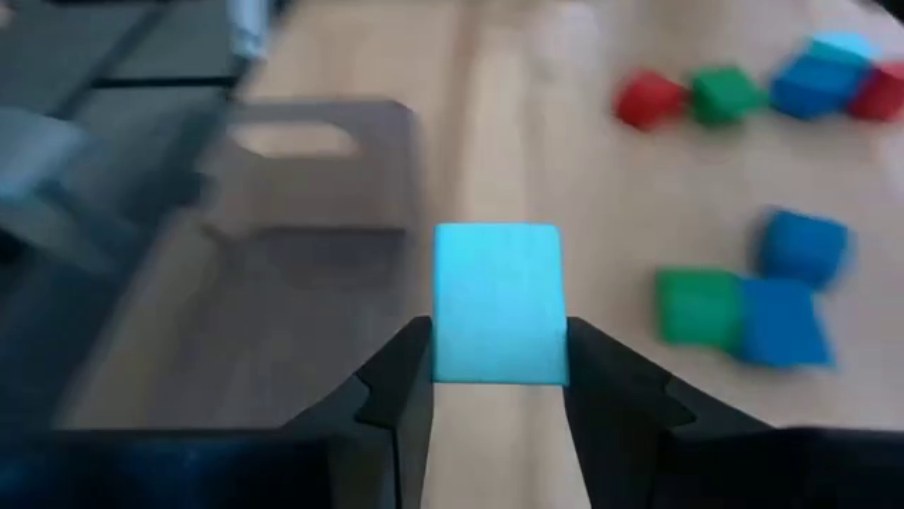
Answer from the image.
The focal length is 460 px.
<question>Would taping a card over the right half of the image leave the dark blue block near (783, 344) mostly uncovered?</question>
<answer>No.</answer>
<question>If the photo were cut vertically halfway between the green block near (698, 291) and the light blue block near (500, 345), would the light blue block near (500, 345) be on the right or left piece?</question>
<answer>Left.</answer>
<question>Pulled directly away from the camera, would the dark blue block near (783, 344) lead the way ahead of the light blue block near (500, 345)?</question>
<answer>Yes.</answer>
<question>Suppose the picture is reflected across a vertical line. Would the green block near (698, 291) then sit to the right or left of the light blue block near (500, 345)?</question>
<answer>Left.</answer>
<question>If the dark blue block near (783, 344) and the light blue block near (500, 345) swapped places, would the dark blue block near (783, 344) look bigger to the camera afterward?</question>
<answer>Yes.</answer>
